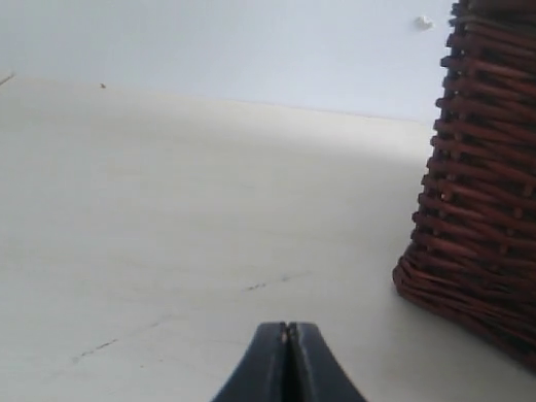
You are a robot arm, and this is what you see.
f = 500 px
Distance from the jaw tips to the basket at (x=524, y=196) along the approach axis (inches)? 5.8 in or so.
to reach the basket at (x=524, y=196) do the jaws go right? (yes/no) yes
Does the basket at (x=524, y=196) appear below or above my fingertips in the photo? In the photo, the basket at (x=524, y=196) is above the fingertips.
